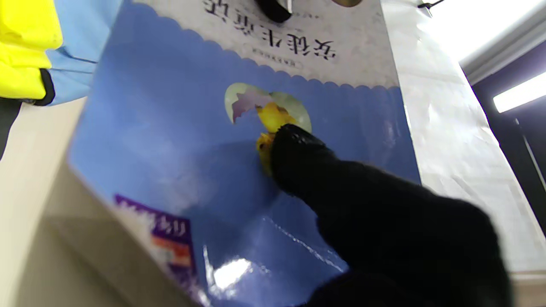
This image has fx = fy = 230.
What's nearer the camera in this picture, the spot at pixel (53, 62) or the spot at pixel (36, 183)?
spot at pixel (53, 62)

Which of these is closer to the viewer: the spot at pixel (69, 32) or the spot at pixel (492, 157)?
spot at pixel (69, 32)

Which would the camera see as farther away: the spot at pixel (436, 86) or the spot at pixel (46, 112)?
spot at pixel (436, 86)

